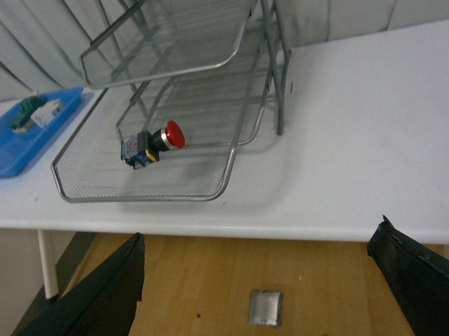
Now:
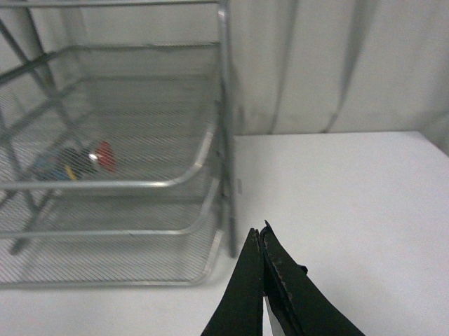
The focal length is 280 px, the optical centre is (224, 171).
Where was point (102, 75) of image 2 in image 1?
[177, 10]
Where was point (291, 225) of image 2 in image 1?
[330, 110]
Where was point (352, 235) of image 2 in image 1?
[384, 113]
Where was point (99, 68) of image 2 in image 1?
[174, 4]
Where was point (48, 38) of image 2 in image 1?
out of view
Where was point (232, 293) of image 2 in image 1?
on the gripper
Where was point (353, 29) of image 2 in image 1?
out of view
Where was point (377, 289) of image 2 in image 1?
[393, 148]
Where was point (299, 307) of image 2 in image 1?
on the gripper
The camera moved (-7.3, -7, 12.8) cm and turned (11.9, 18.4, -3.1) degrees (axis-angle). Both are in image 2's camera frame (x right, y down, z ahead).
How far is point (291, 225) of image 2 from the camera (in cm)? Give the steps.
Match in image 1: (330, 110)
Lens distortion: small
Corrected for the turn = (330, 110) rotated by (-11.9, -18.4, 3.1) degrees = (235, 174)
Shift in x = 235 - 291 = -56 px
Pixels from centre = 235 - 224 = 11 px
Depth = (focal length × move right - pixels from centre × move ahead) / shift = (280 × (-7.3) - 11 × 12.8) / (-56) = (-2044 - 140.8) / (-56) = -2184.8 / (-56) = 39.0 cm
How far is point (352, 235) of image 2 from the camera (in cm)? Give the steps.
Match in image 1: (384, 113)
Lens distortion: small
Corrected for the turn = (384, 113) rotated by (-11.9, -18.4, 3.1) degrees = (279, 181)
Shift in x = 279 - 352 = -73 px
Pixels from centre = 279 - 224 = 55 px
Depth = (focal length × move right - pixels from centre × move ahead) / shift = (280 × (-7.3) - 55 × 12.8) / (-73) = (-2044 - 704) / (-73) = -2748 / (-73) = 37.6 cm
